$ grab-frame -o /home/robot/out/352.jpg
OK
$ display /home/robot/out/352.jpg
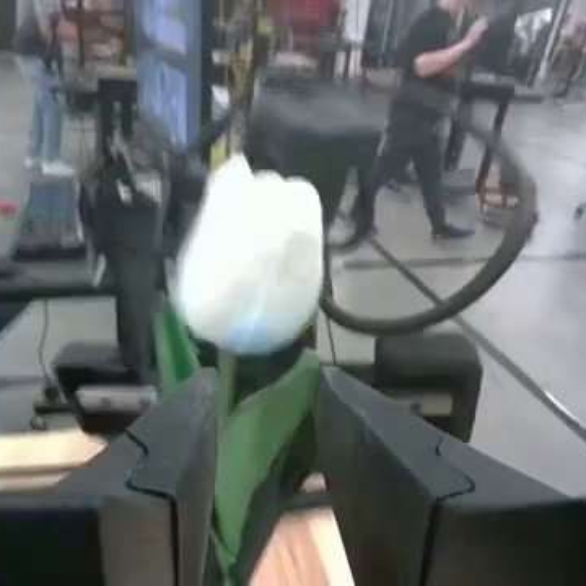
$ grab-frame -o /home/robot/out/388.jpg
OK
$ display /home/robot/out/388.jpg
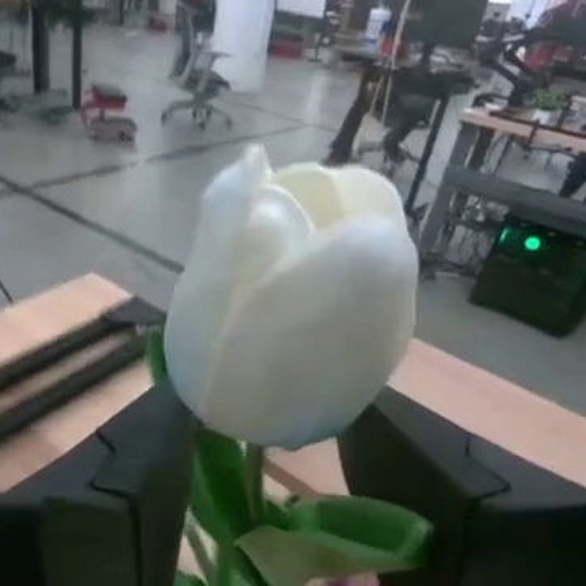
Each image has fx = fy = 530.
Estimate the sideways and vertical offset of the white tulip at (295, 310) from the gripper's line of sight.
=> right by 0.000 m, up by 0.029 m
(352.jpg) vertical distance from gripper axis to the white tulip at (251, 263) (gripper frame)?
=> up by 0.017 m
